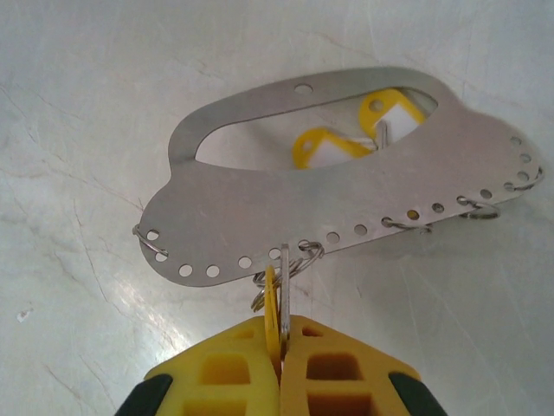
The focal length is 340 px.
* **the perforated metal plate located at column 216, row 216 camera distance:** 0.144 m
